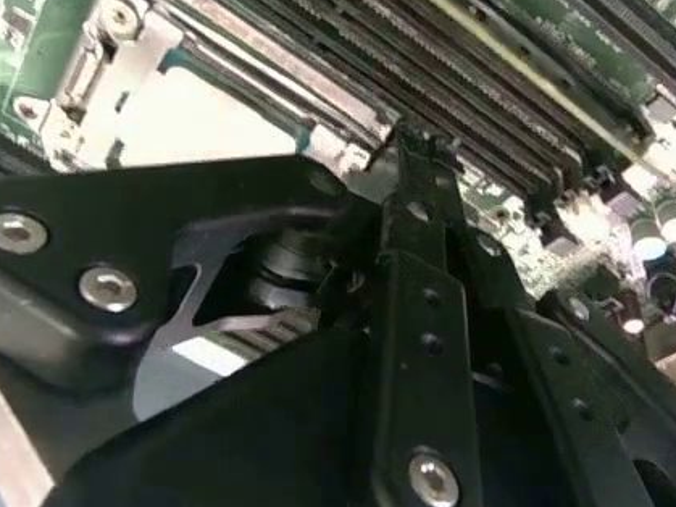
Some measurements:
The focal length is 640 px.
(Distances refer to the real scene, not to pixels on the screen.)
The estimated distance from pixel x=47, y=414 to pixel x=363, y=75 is 113 millimetres.
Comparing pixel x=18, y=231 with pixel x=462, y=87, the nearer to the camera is pixel x=18, y=231.
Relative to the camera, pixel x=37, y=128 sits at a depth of 189 millimetres.
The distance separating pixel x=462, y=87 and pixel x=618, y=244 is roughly 70 millimetres.
